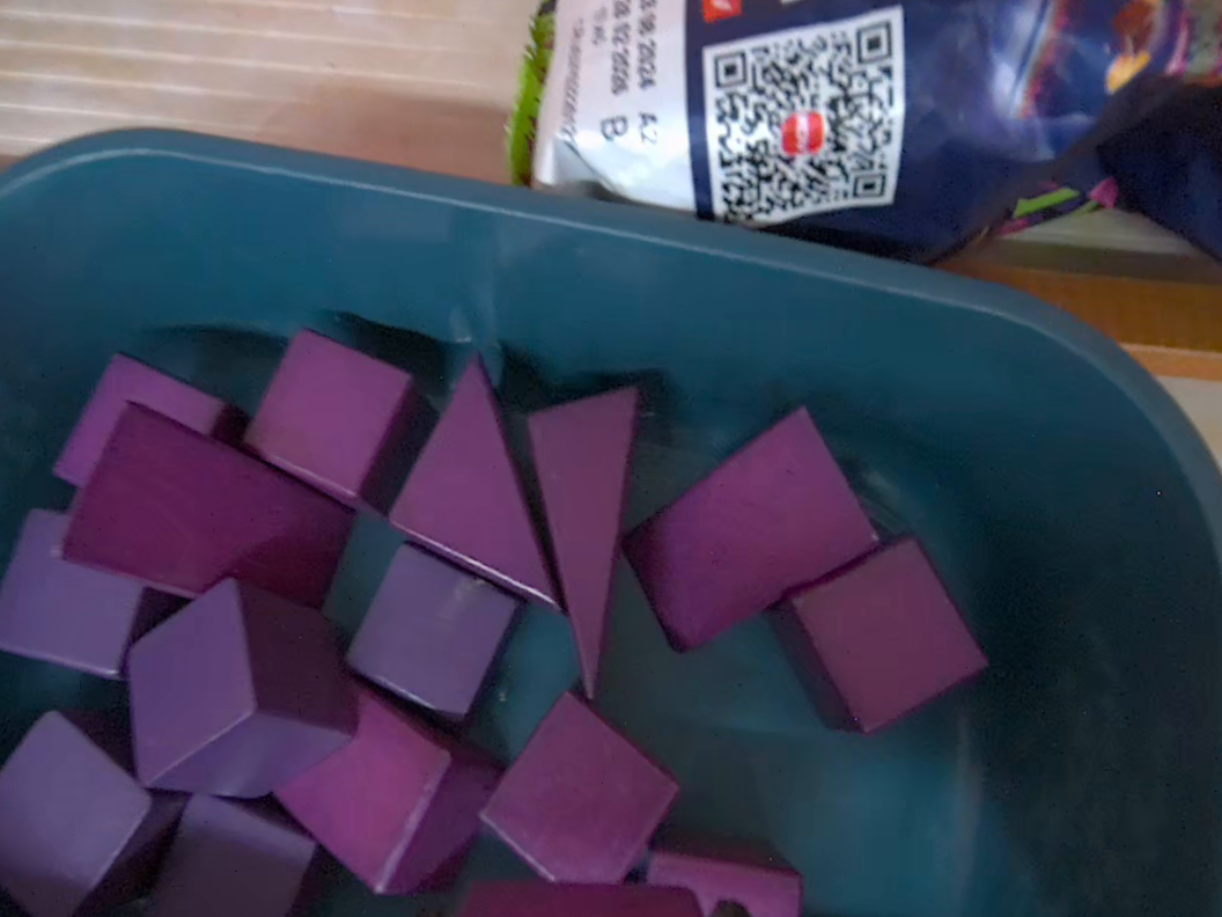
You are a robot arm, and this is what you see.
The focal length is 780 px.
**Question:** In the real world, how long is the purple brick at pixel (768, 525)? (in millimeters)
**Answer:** 49

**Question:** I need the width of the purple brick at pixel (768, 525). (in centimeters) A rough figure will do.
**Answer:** 3

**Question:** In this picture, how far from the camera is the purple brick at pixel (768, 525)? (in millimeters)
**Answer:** 164

